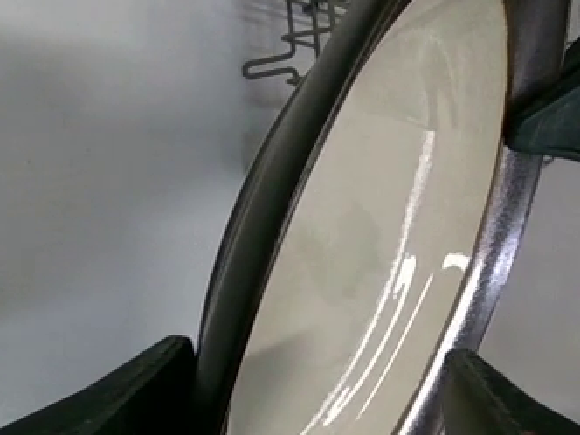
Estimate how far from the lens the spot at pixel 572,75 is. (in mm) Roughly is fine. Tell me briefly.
253 millimeters.
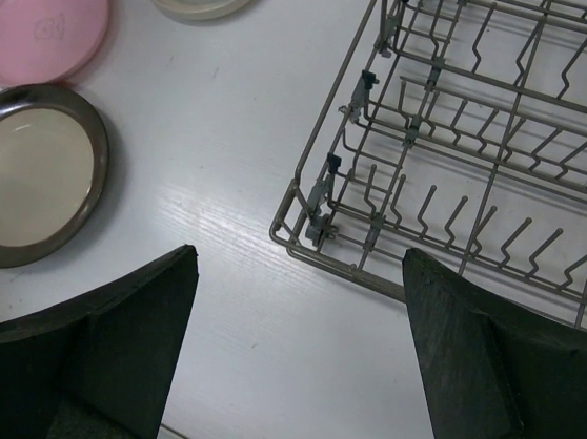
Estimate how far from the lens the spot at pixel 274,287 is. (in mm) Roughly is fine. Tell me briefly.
443 millimeters.
